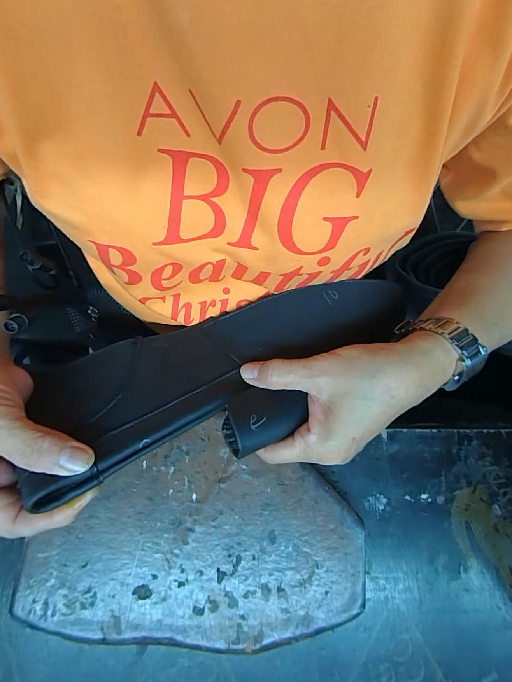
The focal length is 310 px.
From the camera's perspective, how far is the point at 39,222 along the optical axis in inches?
12.79

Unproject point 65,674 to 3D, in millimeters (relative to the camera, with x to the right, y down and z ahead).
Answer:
(-149, 261, 244)

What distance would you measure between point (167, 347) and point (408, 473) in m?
0.24

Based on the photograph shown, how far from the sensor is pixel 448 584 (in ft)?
0.87

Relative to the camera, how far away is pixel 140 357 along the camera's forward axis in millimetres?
243

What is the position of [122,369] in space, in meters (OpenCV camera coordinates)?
(-0.100, 0.022, 0.234)

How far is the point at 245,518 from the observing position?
25.7 centimetres

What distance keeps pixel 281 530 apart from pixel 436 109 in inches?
11.65

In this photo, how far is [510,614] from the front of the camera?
0.26m

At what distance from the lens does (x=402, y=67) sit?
0.14 metres

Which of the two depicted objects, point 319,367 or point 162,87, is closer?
point 162,87

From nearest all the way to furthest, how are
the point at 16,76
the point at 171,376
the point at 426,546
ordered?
the point at 16,76, the point at 171,376, the point at 426,546

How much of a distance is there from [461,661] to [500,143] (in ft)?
1.26

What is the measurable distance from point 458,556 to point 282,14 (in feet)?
1.27

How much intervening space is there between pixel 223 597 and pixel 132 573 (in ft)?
0.24

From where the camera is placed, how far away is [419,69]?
0.457 feet

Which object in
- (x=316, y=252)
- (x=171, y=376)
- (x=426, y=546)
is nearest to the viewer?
(x=316, y=252)

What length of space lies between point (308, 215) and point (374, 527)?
26.8 cm

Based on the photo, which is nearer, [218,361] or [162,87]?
[162,87]

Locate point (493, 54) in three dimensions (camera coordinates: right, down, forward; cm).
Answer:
(10.6, -12.8, 13.9)

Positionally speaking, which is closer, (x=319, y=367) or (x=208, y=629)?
(x=319, y=367)

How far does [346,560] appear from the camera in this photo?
0.25 metres

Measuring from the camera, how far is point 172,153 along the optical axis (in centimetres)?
16.9
